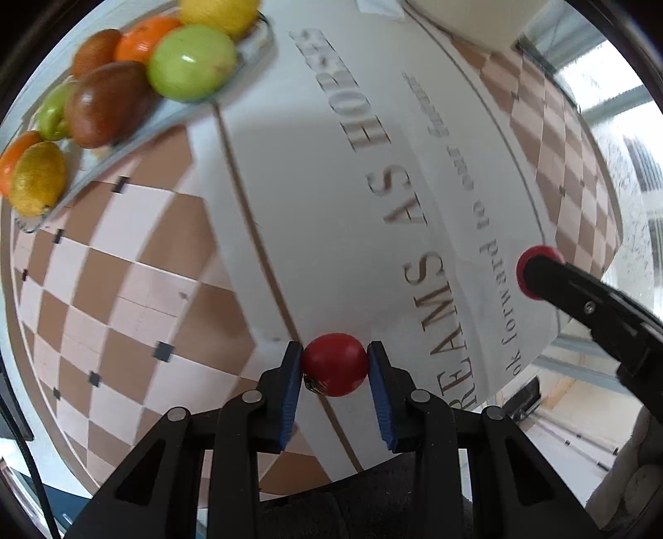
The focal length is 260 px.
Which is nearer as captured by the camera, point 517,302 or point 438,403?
point 438,403

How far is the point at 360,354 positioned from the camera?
10.9 cm

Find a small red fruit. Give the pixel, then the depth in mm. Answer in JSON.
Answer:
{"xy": [335, 363], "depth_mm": 103}

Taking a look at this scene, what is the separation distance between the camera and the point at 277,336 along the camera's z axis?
0.136 metres

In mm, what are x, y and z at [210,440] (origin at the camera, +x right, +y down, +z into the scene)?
(-39, 50, 62)

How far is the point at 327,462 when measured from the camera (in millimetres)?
141

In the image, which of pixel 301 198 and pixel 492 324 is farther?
pixel 492 324

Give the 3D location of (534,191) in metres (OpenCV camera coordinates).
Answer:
(0.183, -0.082, 0.167)

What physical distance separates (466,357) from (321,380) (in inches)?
4.36

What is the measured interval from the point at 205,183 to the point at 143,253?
5.8 centimetres

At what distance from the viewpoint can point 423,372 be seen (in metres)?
0.149

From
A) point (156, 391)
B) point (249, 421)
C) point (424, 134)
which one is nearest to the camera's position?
point (249, 421)

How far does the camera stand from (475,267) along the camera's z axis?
15.5cm

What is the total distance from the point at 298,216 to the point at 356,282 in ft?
0.160

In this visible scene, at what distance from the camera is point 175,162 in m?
0.125

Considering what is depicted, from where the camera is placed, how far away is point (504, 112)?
0.164 metres

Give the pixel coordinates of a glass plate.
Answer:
(257, 45)

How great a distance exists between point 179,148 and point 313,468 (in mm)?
230

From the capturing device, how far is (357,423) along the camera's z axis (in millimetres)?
143

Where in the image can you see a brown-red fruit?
(108, 103)

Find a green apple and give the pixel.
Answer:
[191, 62]
